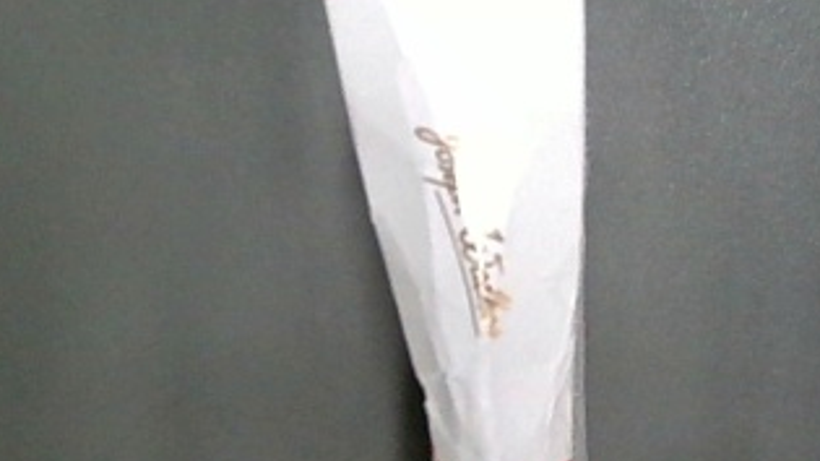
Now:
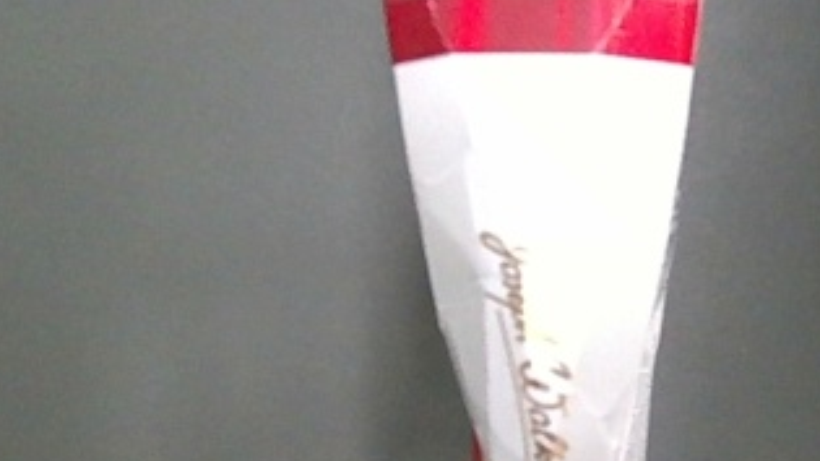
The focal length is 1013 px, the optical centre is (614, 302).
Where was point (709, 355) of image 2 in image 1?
out of view
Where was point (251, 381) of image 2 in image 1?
[165, 321]
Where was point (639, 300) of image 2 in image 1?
moved
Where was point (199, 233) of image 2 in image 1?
[74, 81]
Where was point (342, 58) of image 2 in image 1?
out of view
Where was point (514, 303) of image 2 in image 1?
moved
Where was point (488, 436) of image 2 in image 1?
moved
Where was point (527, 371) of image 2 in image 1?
moved
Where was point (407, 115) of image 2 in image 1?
moved
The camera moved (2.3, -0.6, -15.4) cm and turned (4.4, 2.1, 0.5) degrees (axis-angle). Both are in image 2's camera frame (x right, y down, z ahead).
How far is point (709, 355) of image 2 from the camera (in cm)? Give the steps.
In image 1: out of view, so can't triangulate
Depth ≈ 41.4 cm
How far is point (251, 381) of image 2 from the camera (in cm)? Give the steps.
In image 1: (165, 321)
Lens distortion: small
With the camera's turn undone = (165, 321) rotated by (-4.4, -2.1, -0.5) degrees = (118, 404)
Disparity in x = 118 - 251 = -133 px
Pixels from centre = 118 - 614 = -496 px
Depth = (focal length × move right - pixels from centre × move ahead) / disparity = (1013 × 2.3 - (-496) × (-15.4)) / (-133) = (2329.9 - 7638.4) / (-133) = -5308.5 / (-133) = 39.9 cm
